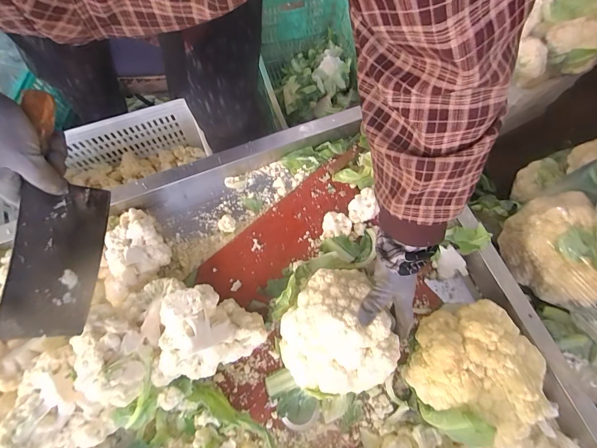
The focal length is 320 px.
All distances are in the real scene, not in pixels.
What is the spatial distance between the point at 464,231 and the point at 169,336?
1.579 ft

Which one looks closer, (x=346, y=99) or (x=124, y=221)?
(x=124, y=221)

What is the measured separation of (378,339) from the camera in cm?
41.1

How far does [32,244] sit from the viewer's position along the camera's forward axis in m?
0.355

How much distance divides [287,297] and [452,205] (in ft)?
0.862

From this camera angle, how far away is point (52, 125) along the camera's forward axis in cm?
36.4

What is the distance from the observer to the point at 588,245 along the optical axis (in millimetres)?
505

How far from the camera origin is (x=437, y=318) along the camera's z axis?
0.472 metres

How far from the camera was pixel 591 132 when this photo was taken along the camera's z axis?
0.899m

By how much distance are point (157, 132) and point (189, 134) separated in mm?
90

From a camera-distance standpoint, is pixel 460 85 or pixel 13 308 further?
pixel 13 308

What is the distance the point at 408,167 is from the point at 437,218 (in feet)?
0.226

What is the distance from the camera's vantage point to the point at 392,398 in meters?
0.499

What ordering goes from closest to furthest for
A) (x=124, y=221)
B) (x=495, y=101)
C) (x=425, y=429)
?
(x=495, y=101)
(x=425, y=429)
(x=124, y=221)

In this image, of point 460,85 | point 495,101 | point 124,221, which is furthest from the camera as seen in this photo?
point 124,221

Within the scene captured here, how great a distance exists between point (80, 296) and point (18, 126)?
0.189 m

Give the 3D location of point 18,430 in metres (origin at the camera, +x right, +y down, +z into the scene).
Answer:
(-0.358, 0.264, 0.432)

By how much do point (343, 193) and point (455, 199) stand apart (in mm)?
324

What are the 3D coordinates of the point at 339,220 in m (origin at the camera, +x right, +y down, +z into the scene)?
(0.073, -0.007, 0.573)

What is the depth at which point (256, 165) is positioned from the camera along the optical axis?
2.128ft

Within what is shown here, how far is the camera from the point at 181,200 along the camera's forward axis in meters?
0.626

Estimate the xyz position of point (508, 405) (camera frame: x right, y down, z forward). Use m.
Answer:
(0.261, 0.225, 0.404)

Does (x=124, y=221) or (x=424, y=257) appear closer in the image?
(x=424, y=257)
